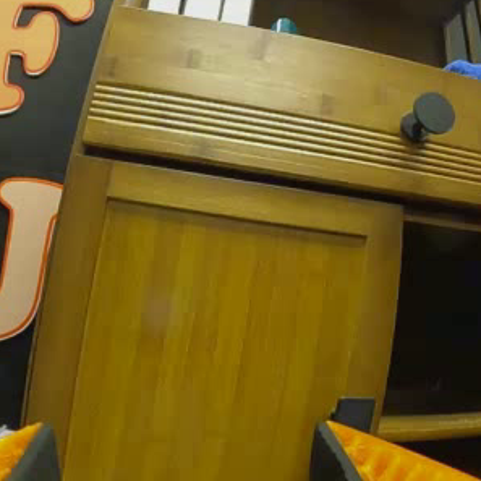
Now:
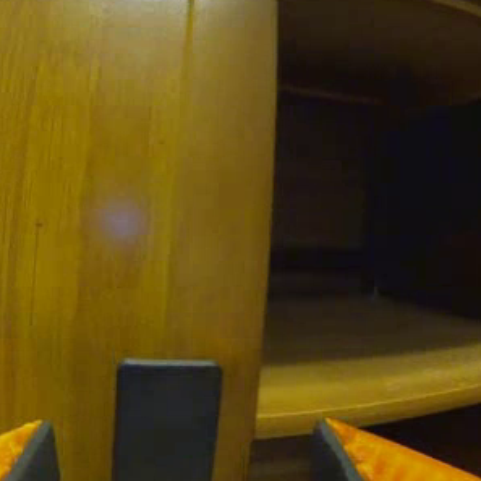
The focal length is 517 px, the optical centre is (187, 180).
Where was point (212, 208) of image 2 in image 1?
[364, 340]
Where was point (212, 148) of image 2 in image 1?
[366, 316]
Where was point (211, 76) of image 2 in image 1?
[368, 285]
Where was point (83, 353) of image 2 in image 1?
[307, 399]
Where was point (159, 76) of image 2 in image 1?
[347, 286]
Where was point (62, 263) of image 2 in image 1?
[304, 361]
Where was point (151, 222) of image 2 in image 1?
[340, 346]
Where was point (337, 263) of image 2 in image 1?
[414, 366]
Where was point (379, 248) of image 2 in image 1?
[446, 356]
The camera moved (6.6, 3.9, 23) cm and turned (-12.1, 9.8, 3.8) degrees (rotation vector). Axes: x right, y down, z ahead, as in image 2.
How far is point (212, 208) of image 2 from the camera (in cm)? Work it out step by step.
In image 1: (364, 340)
Lens distortion: too large to triangulate
Depth by eye ≈ 15.9 cm
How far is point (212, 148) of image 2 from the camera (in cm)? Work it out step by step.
In image 1: (366, 316)
Lens distortion: too large to triangulate
Depth by eye ≈ 16.1 cm
